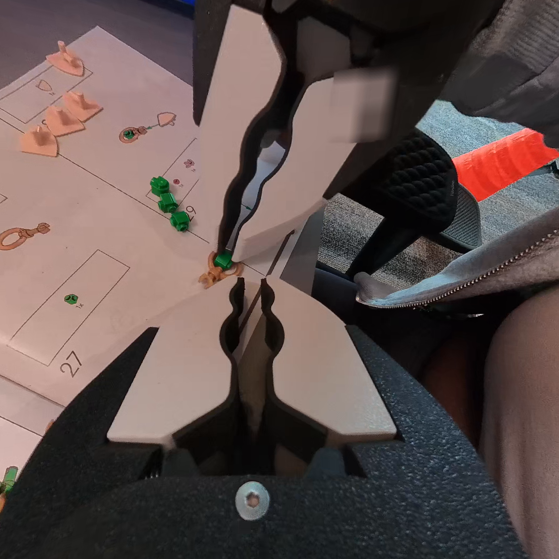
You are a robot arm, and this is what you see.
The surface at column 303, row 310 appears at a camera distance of 10.3 cm.
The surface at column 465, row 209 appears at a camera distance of 38.4 cm.
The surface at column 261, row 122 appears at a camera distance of 12.1 cm.
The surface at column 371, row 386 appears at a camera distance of 7.5 cm.
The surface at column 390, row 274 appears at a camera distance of 115.0 cm.
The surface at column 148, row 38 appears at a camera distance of 19.9 cm.
